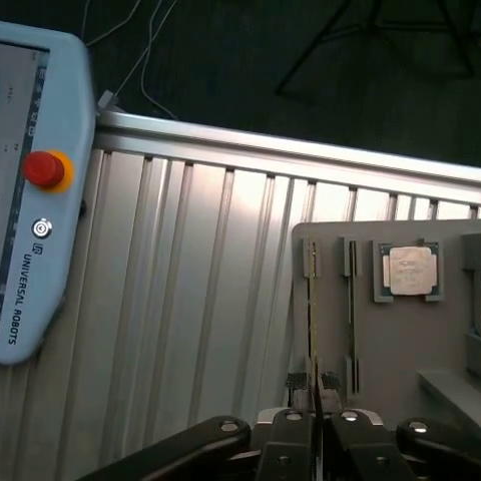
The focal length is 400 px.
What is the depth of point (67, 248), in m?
0.34
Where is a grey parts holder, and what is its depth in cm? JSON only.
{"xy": [407, 340], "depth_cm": 37.1}
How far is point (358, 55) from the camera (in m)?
1.22
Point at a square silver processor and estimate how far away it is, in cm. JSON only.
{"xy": [409, 268], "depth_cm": 35.8}
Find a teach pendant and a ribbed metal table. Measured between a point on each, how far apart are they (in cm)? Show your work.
Teach pendant: pixel (15, 189), depth: about 34.4 cm
Ribbed metal table: pixel (195, 301), depth: about 37.6 cm
Difference across the image: about 18.3 cm
Depth difference = 37.6 - 34.4 = 3.2 cm
Straight-line distance = sqrt(difference across the image^2 + depth difference^2) = sqrt(18.3^2 + 3.2^2) = 18.6 cm
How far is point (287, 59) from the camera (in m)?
1.22
